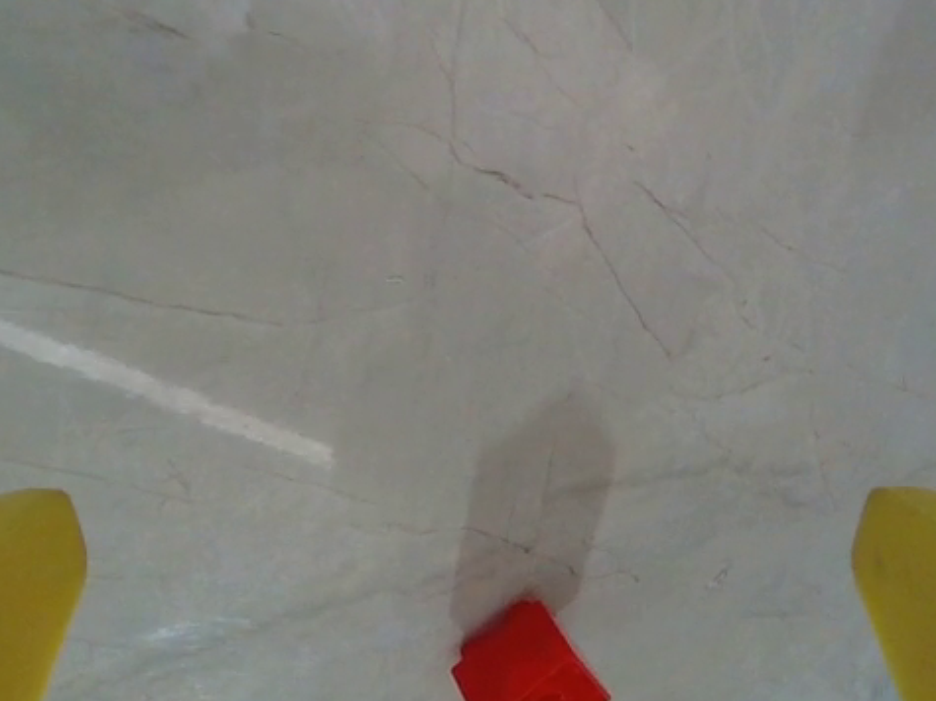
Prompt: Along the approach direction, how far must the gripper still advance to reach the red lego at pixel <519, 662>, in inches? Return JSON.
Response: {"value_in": 2.7}

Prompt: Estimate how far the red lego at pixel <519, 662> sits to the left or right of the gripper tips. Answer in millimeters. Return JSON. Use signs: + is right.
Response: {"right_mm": 15}

